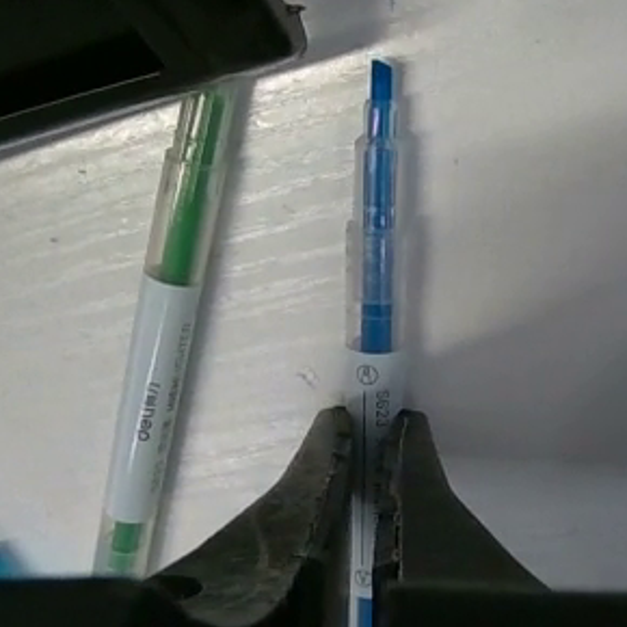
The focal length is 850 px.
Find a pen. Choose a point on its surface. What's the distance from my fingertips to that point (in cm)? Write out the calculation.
Where the fingertips would meet: pixel (374, 436), depth ≈ 14.9 cm
Pen: pixel (195, 165), depth ≈ 13.3 cm
Ahead = object depth - fingertip depth = 13.3 - 14.9 = -1.6 cm
Right of the fingertips ≈ -2.8 cm
Down from the fingertips ≈ -4.4 cm
Total distance = sqrt(ahead^2 + right^2 + down^2) = sqrt((-1.6)^2 + (-2.8)^2 + (-4.4)^2) = 5.5 cm
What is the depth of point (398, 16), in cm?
12.6
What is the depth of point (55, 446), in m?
0.16
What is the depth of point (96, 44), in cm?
9.9
